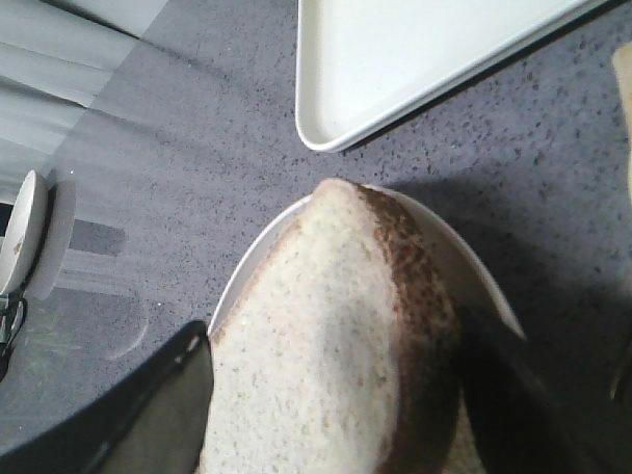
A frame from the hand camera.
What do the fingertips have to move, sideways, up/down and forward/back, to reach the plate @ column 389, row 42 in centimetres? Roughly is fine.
2 centimetres to the right, 6 centimetres up, 16 centimetres forward

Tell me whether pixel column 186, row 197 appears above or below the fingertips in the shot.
above

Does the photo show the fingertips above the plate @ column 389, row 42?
no

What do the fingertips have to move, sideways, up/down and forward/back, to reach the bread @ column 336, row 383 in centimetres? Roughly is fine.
0 centimetres to the left, 2 centimetres down, 2 centimetres forward

